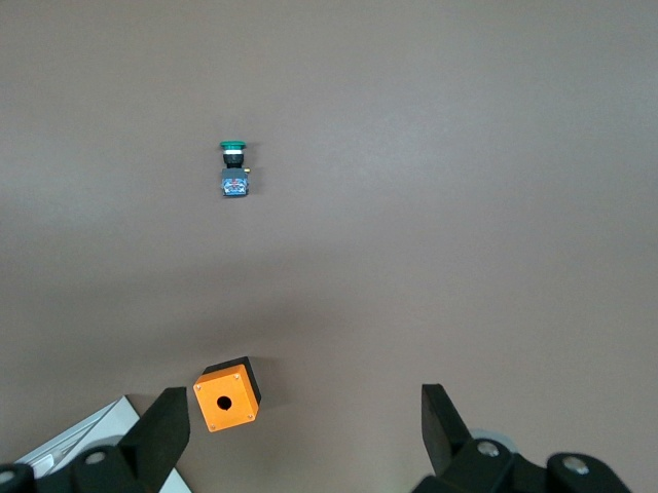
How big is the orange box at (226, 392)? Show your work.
Actual size ≈ 9.5 cm
Edge pixels: (218, 364), (237, 424)
Apparent size = sqrt((237 - 218)^2 + (424 - 364)^2) = 63 px
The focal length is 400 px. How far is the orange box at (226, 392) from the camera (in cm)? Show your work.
Depth = focal length * actual size / apparent size = 400 * 9.5 / 63 = 60.3 cm
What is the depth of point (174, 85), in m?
0.581
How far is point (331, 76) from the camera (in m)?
0.583
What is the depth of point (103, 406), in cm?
64.5
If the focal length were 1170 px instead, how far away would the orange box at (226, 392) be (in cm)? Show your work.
Depth = focal length * actual size / apparent size = 1170 * 9.5 / 63 = 176.4 cm
